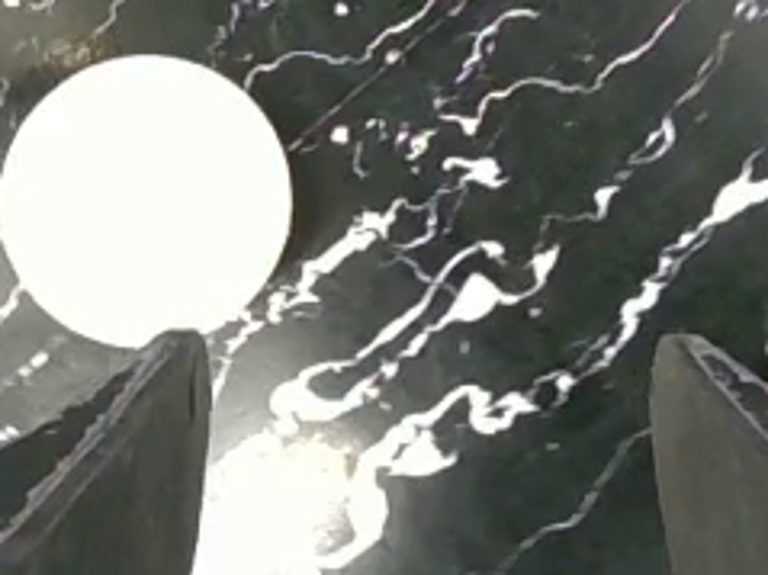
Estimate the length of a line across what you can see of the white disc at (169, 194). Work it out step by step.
True size ≈ 8.8 cm
Endpoints: (3, 226), (287, 172)
Apparent size = √((287 − 3)² + (226 − 172)²) = 289 px
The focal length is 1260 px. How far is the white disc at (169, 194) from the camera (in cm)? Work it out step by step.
Distance from the camera = focal length × true size ÷ apparent size = 1260 × 8.8 ÷ 289 = 38.4 cm
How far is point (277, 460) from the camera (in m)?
0.47
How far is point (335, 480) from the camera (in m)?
0.47
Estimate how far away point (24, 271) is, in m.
0.38
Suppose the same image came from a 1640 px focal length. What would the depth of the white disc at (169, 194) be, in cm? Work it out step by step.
Distance from the camera = focal length × true size ÷ apparent size = 1640 × 8.8 ÷ 289 = 49.9 cm
